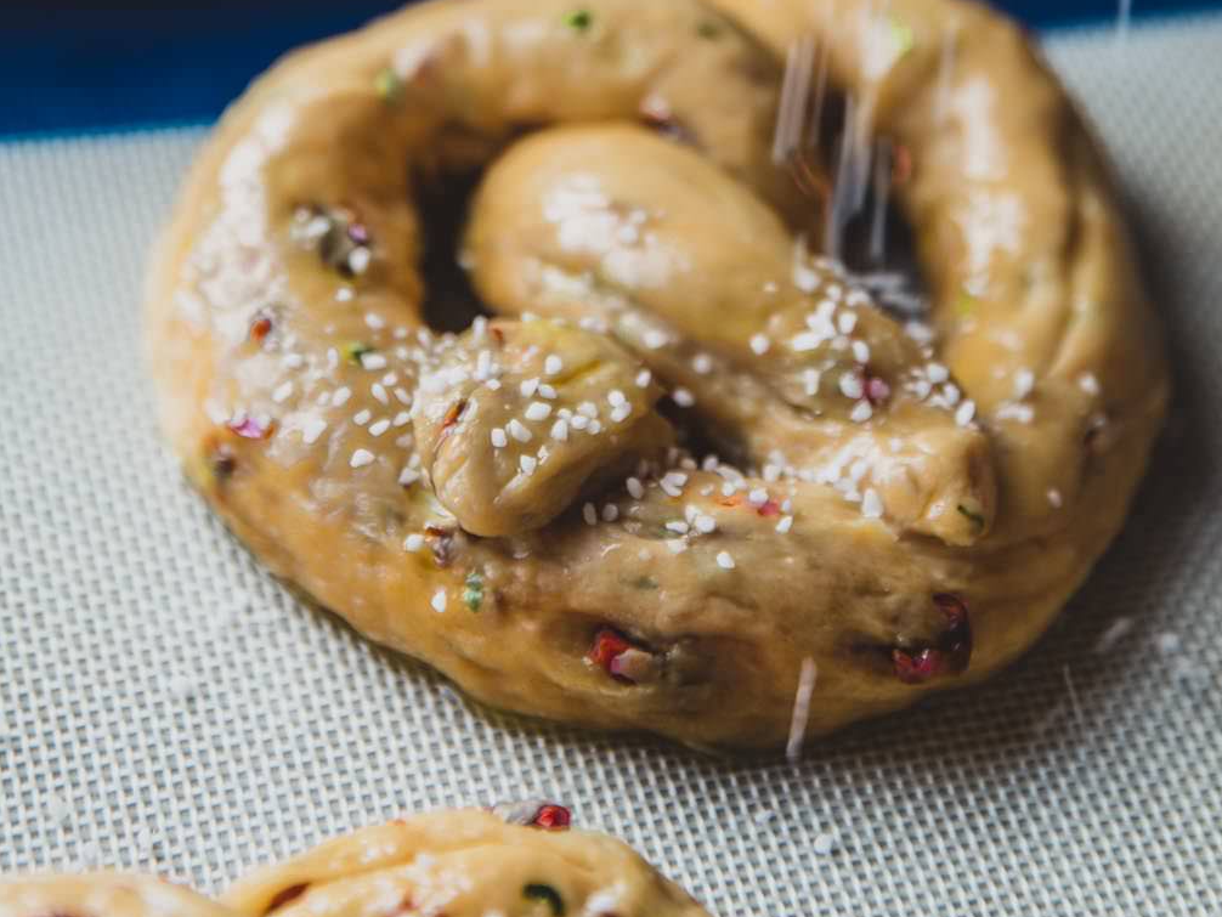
Where along the depth axis is the soft pretzel at (662, 344), counting from the camera in mm?

368 mm.

